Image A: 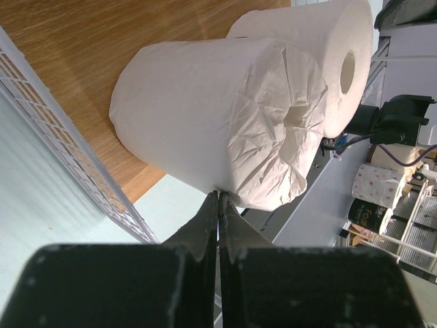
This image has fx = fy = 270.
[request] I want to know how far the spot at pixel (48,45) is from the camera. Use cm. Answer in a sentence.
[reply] The spot at pixel (48,45) sits 14.8 cm from the camera.
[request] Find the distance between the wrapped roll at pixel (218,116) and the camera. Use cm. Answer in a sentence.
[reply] Seen from the camera, the wrapped roll at pixel (218,116) lies at a depth of 12.6 cm.
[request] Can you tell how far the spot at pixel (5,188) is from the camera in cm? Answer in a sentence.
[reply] From the lens, the spot at pixel (5,188) is about 15.7 cm away.
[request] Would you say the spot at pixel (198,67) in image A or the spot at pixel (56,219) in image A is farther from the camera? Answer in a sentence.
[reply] Depth comparison of the spot at pixel (198,67) in image A and the spot at pixel (56,219) in image A: the farther is the spot at pixel (56,219) in image A.
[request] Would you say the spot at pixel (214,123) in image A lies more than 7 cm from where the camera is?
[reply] Yes.
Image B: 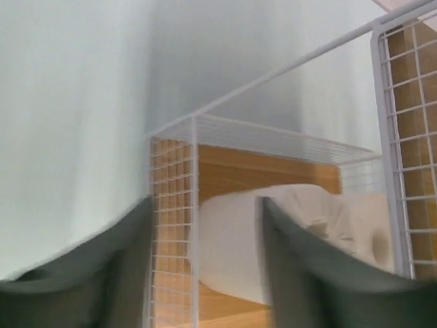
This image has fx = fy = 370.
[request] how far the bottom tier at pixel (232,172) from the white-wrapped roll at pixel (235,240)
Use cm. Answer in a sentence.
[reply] A string stretched from the bottom tier at pixel (232,172) to the white-wrapped roll at pixel (235,240) would measure 10.6 cm.
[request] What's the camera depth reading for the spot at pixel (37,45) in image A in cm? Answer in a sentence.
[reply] The spot at pixel (37,45) in image A appears at a camera distance of 14.4 cm.
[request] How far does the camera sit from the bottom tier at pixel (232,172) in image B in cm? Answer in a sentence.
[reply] The bottom tier at pixel (232,172) in image B lies at roughly 40.5 cm from the camera.
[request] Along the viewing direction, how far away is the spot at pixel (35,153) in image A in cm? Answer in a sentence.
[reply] The spot at pixel (35,153) in image A appears at a camera distance of 16.4 cm.
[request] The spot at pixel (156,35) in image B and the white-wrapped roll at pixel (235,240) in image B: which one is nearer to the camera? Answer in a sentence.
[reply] The spot at pixel (156,35) in image B and the white-wrapped roll at pixel (235,240) in image B differ in depth, and the closer of them is the white-wrapped roll at pixel (235,240) in image B.
